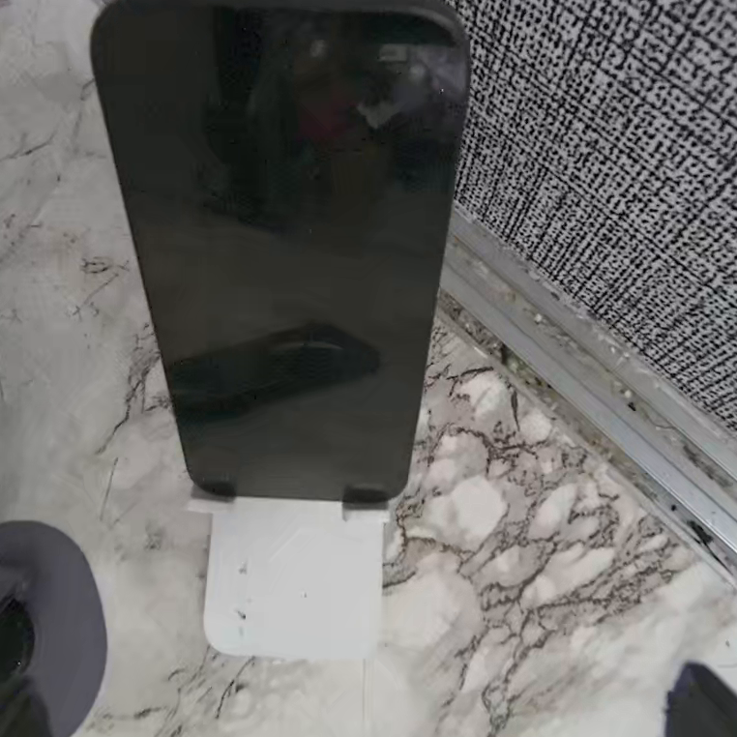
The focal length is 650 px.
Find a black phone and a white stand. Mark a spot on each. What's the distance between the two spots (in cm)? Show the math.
Black phone: pixel (280, 100), depth ≈ 12.4 cm
White stand: pixel (294, 555), depth ≈ 24.5 cm
Offset across the image ≈ 11.8 cm
Depth offset = 24.5 - 12.4 = 12.1 cm
Distance = sqrt(offset across the image^2 + depth offset^2) = sqrt(11.8^2 + 12.1^2) = 16.9 cm
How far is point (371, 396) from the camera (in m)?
0.18
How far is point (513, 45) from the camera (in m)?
0.25
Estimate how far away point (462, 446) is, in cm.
26.5
